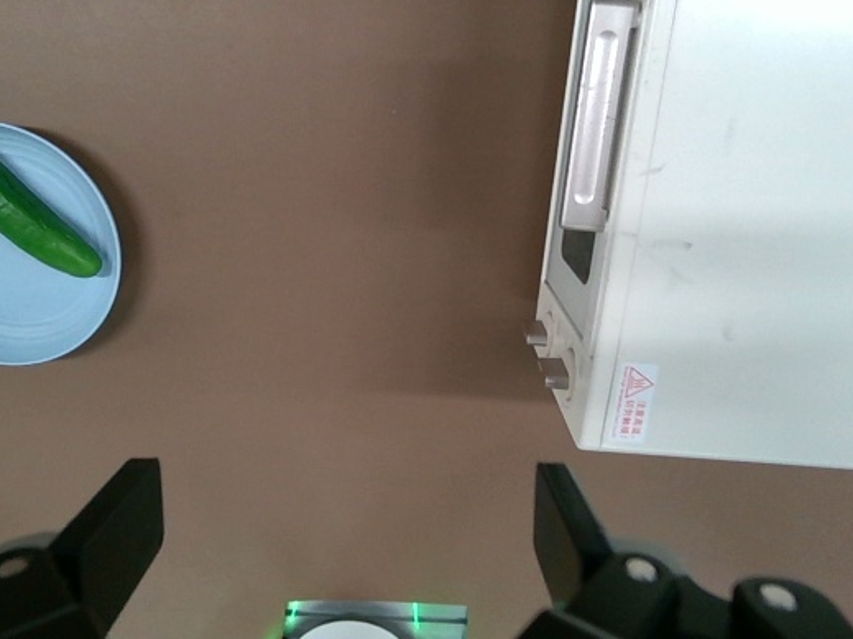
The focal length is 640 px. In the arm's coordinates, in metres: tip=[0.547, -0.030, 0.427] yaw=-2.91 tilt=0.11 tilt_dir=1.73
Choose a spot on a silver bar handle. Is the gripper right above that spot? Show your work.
Silver bar handle: pixel (613, 18)
Where the gripper would land: (394, 193)
Gap right in the image ≈ 0.128 m
Gap up in the image ≈ 0.126 m
Image right, in the arm's axes = (cos(yaw), sin(yaw)) = (cos(-2.91), sin(-2.91)) = (-0.973, -0.230)
Image up, in the arm's axes = (-sin(yaw), cos(yaw)) = (0.230, -0.973)
Move = gap right * image right + gap up * image up = 0.128 * (-0.973, -0.230) + 0.126 * (0.230, -0.973) = (-0.096, -0.152) m
New position = tip + move = (0.547, -0.030) + (-0.096, -0.152) = (0.451, -0.182) m
Length of the move = sqrt((-0.096)^2 + (-0.152)^2) = 0.180 m
Lined up (within 0.02 m)? 0.180 >= 0.02, so no
